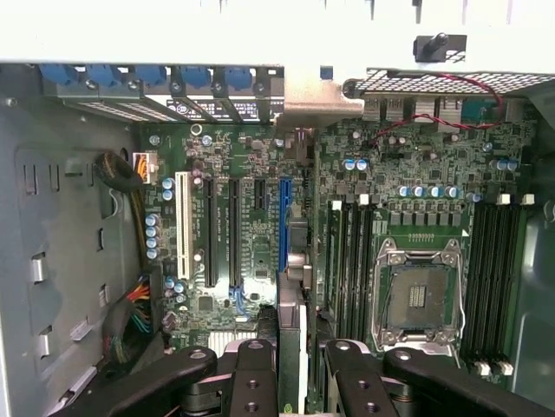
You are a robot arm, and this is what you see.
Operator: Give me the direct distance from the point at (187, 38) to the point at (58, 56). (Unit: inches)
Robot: 1.8in
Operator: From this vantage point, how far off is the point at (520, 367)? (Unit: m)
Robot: 0.295m
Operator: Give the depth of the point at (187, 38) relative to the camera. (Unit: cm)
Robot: 12.0cm
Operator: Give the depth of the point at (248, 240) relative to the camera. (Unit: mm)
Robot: 284mm
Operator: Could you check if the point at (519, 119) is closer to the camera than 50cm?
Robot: yep
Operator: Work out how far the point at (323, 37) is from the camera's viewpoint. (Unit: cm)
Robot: 12.2cm
